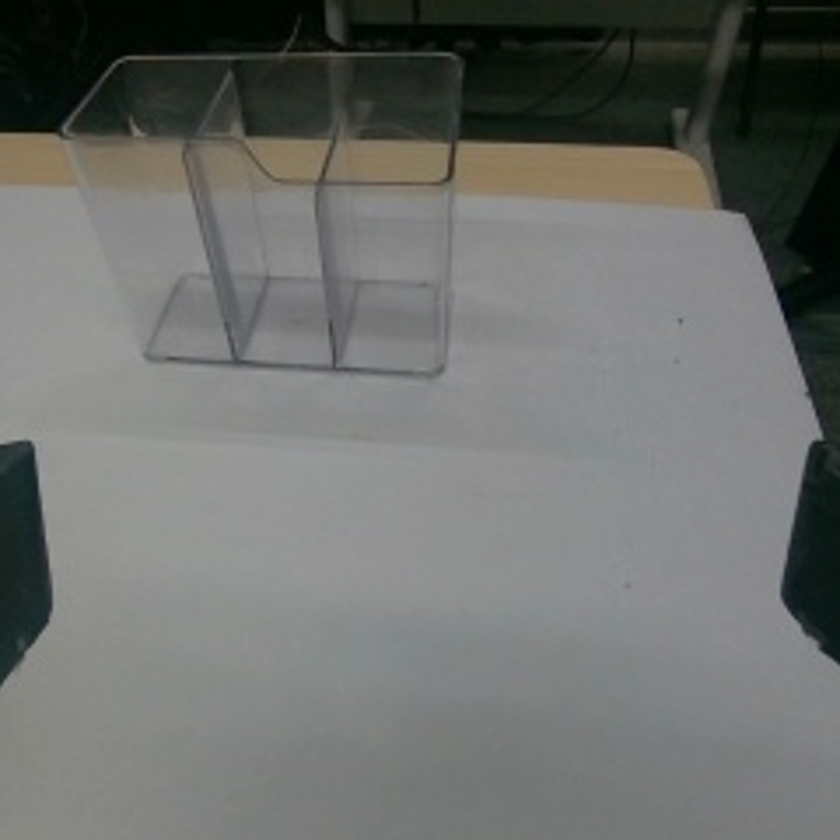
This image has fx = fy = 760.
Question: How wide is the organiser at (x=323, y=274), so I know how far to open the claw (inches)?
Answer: 5in

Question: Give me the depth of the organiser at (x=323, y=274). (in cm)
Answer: 26cm

